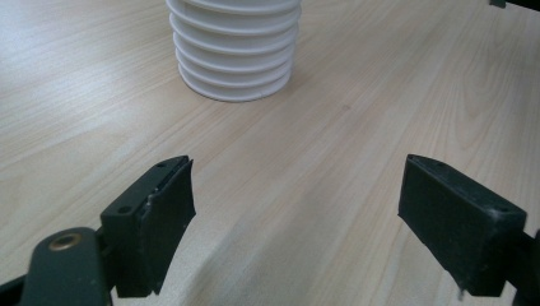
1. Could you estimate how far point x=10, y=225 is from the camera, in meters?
0.124 meters
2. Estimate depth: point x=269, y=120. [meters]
0.185 meters
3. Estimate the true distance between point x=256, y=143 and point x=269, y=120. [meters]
0.023 meters
